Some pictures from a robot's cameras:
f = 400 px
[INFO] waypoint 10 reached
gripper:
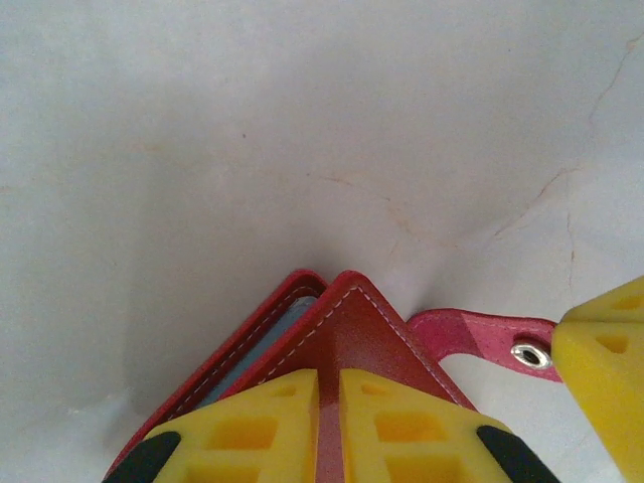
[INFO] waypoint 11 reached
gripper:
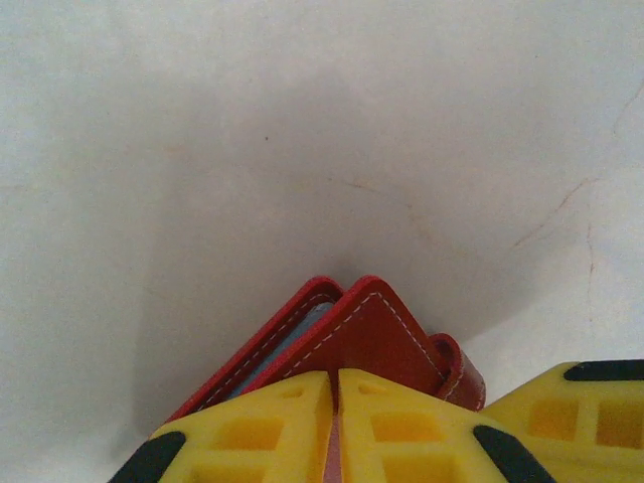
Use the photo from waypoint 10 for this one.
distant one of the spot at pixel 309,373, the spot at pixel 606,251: The spot at pixel 606,251.
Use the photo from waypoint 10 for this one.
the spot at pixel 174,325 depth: 3.8 in.
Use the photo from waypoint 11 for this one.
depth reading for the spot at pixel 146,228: 3.2 in.
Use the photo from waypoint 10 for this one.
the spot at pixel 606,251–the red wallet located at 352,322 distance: 5.0 in.
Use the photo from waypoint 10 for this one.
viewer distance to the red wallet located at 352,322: 3.7 in.
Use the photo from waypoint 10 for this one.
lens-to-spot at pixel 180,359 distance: 3.9 in.
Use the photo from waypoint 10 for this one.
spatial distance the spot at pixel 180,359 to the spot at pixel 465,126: 4.0 in.
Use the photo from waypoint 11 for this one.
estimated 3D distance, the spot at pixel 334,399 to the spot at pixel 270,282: 1.2 in.
